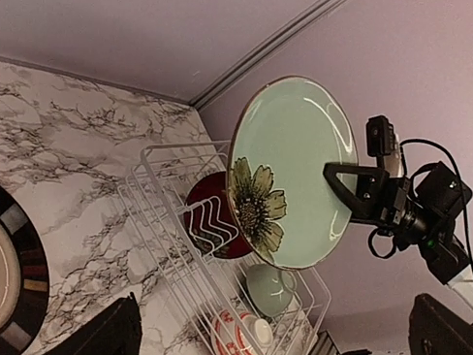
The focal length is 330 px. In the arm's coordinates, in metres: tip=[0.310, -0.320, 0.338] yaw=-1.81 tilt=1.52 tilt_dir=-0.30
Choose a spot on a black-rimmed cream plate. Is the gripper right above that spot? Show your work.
Black-rimmed cream plate: pixel (0, 263)
Where the gripper would land: below the image
Gap right in the image ≈ -0.070 m
Gap up in the image ≈ 0.110 m
Image right, in the arm's axes = (cos(yaw), sin(yaw)) = (cos(-1.81), sin(-1.81)) = (-0.237, -0.972)
Image up, in the arm's axes = (-sin(yaw), cos(yaw)) = (0.972, -0.237)
Move = gap right * image right + gap up * image up = -0.070 * (-0.237, -0.972) + 0.110 * (0.972, -0.237) = (0.124, 0.042) m
Target = tip + move = (0.310, -0.320) + (0.124, 0.042) = (0.434, -0.278) m
Length of the move = sqrt(0.124^2 + 0.042^2) = 0.131 m
Lined up (within 0.02 m)? 0.131 >= 0.02, so no
